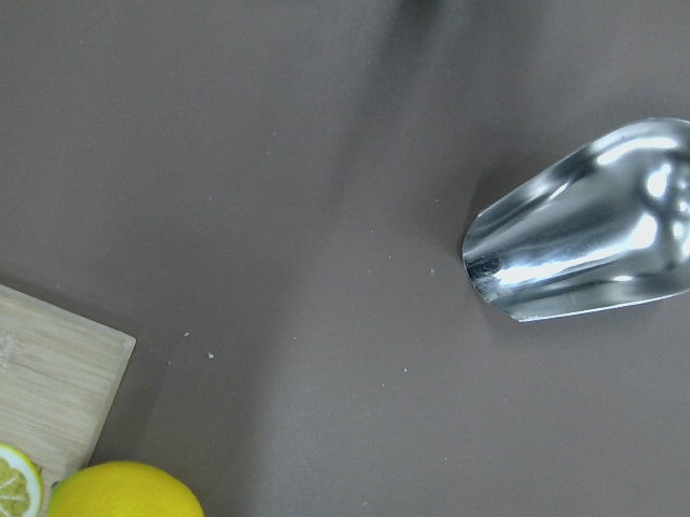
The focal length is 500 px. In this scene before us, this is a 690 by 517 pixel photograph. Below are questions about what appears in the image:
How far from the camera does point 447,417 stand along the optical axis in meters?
0.310

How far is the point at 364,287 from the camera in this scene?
30.5 centimetres

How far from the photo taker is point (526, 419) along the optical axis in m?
0.312

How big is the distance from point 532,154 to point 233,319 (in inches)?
8.21

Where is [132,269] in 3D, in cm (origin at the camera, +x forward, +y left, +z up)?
(30.0, 12.9, -0.8)

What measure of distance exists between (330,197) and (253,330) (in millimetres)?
93

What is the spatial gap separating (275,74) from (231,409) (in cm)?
20.5

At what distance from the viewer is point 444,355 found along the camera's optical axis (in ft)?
1.012

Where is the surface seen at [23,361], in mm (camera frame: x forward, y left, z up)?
(284, 185, -60)

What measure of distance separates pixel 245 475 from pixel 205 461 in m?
0.026

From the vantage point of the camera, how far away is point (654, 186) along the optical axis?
0.281 m

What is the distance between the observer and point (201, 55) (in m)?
0.297

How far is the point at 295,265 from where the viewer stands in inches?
11.94

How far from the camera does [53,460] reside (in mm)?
285

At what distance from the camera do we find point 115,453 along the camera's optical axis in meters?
0.303

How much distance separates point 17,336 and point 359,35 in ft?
0.872

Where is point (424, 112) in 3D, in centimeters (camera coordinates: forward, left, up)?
(30.3, -4.7, 8.8)

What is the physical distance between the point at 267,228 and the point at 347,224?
0.048 m
